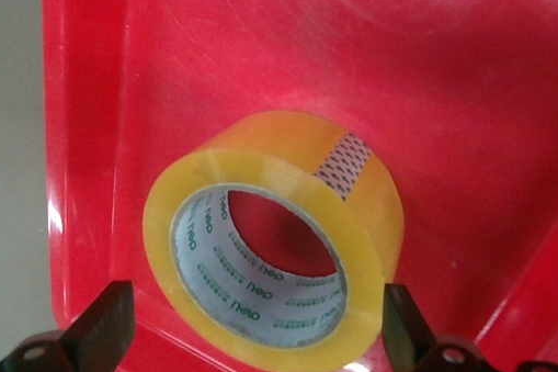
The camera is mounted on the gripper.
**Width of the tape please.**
108 millimeters

